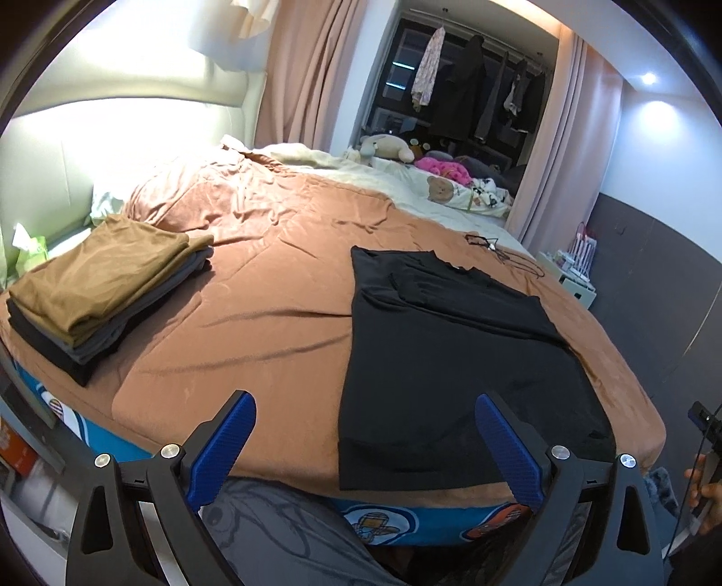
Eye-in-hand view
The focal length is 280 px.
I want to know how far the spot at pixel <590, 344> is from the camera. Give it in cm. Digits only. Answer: 62.3
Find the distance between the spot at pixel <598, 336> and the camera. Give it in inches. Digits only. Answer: 27.2
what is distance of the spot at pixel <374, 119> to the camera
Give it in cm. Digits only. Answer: 202.1
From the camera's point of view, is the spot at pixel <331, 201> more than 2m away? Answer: Nope.
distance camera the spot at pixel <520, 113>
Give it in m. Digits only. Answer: 1.462
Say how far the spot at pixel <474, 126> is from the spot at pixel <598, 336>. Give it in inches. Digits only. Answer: 68.1
